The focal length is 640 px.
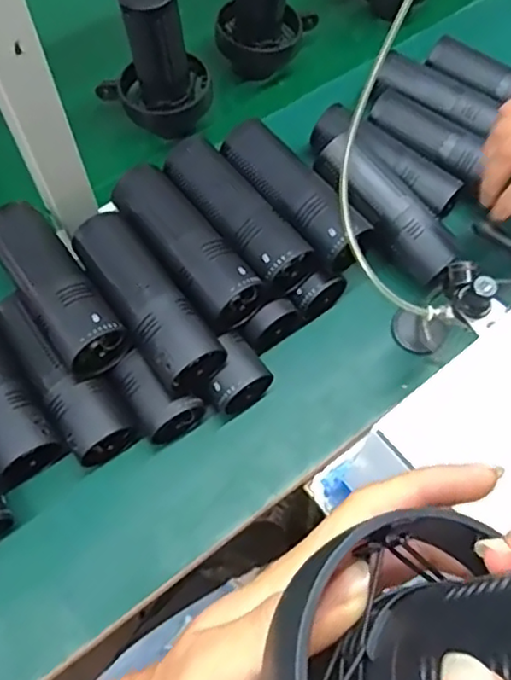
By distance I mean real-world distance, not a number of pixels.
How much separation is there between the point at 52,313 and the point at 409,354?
0.330m

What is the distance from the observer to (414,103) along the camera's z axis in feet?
2.200

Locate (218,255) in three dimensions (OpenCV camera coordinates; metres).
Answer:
(-0.031, -0.070, 0.524)

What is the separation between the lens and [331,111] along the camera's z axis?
661 millimetres

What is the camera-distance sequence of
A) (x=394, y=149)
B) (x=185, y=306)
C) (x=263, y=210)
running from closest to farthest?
1. (x=185, y=306)
2. (x=263, y=210)
3. (x=394, y=149)

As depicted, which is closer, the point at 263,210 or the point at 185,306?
the point at 185,306

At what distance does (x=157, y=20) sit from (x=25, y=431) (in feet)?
1.340

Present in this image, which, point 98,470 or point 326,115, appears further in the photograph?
point 326,115

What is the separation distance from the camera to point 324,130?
2.160 feet

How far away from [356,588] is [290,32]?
705 millimetres

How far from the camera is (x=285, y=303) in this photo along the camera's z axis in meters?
0.561

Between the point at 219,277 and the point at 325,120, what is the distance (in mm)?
250

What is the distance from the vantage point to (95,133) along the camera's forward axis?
75.1 cm

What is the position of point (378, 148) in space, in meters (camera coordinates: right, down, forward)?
(0.126, -0.197, 0.646)

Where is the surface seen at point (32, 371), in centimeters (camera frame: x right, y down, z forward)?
(-18.5, 2.6, 53.4)

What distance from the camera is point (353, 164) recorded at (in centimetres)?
59.5

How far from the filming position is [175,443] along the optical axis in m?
0.562

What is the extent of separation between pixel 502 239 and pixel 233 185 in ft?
0.796

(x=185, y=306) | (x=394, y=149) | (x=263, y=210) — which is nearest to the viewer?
(x=185, y=306)

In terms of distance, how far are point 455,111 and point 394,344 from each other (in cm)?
26.5

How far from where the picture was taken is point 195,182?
1.846ft

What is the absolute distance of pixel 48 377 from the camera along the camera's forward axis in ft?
1.735

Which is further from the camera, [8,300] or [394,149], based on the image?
[394,149]
